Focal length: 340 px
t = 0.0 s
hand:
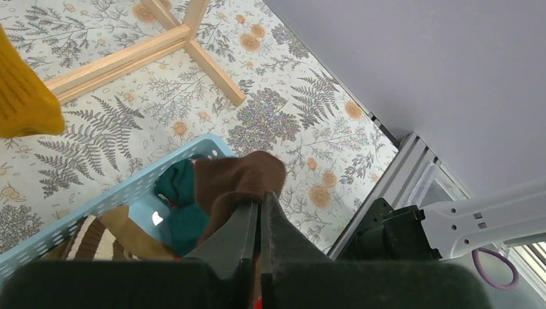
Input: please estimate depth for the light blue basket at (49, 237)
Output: Approx. 11.5 inches
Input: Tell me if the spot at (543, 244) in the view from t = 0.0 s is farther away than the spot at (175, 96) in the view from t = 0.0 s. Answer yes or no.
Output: Yes
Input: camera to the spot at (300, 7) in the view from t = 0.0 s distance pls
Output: Approx. 27.5 inches
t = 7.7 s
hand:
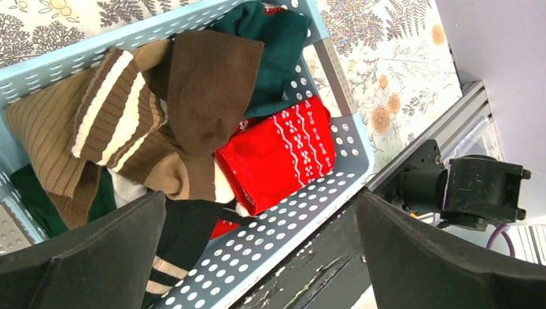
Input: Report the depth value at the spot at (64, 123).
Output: Approx. 8.7 inches
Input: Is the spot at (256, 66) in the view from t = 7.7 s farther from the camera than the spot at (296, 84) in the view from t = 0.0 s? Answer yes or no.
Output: No
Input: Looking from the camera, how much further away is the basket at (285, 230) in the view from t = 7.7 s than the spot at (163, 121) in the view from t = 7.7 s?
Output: Approx. 1.9 inches
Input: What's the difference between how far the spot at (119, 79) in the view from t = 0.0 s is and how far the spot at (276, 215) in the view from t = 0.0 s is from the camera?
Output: Approx. 13.9 inches
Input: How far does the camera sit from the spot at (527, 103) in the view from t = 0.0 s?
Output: Approx. 22.8 inches
